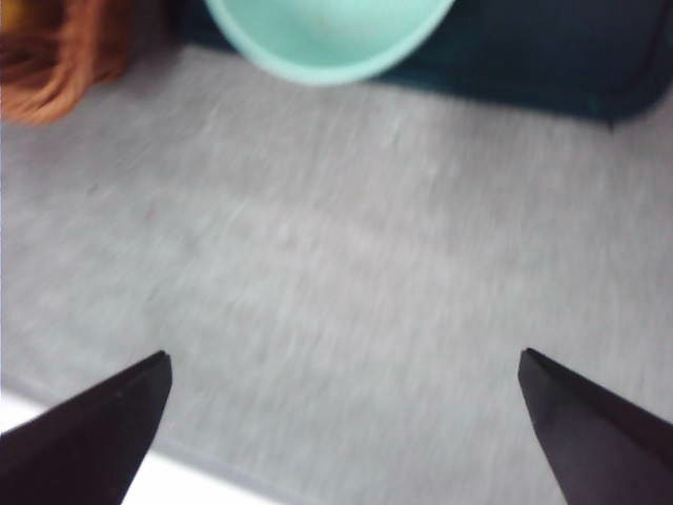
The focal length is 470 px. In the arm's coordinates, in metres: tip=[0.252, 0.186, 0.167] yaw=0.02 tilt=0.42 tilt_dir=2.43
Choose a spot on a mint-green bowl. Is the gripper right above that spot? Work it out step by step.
Mint-green bowl: at (307, 41)
Where the gripper would land: (428, 281)
Error right in the image ≈ -0.059 m
Error up in the image ≈ 0.122 m
Image right, in the arm's axes = (cos(yaw), sin(yaw)) = (cos(0.02), sin(0.02)) = (1.000, 0.020)
Image up, in the arm's axes = (-sin(yaw), cos(yaw)) = (-0.020, 1.000)
Move = error right · image right + error up · image up = -0.059 · (1.000, 0.020) + 0.122 · (-0.020, 1.000) = (-0.061, 0.121) m
Target = tip + move = (0.252, 0.186) + (-0.061, 0.121) = (0.191, 0.307) m
Length of the move = √((-0.061)² + 0.121²) = 0.136 m
Lined up (within 0.02 m)? 0.136 ≥ 0.02, so no
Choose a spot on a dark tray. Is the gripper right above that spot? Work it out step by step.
Dark tray: at (587, 58)
Where the gripper would land: (428, 281)
Error right in the image ≈ 0.072 m
Error up in the image ≈ 0.111 m
Image right, in the arm's axes = (cos(yaw), sin(yaw)) = (cos(0.02), sin(0.02)) = (1.000, 0.020)
Image up, in the arm's axes = (-sin(yaw), cos(yaw)) = (-0.020, 1.000)
Move = error right · image right + error up · image up = 0.072 · (1.000, 0.020) + 0.111 · (-0.020, 1.000) = (0.070, 0.112) m
Target = tip + move = (0.252, 0.186) + (0.070, 0.112) = (0.322, 0.298) m
Length of the move = √(0.070² + 0.112²) = 0.132 m
Lined up (within 0.02 m)? 0.132 ≥ 0.02, so no
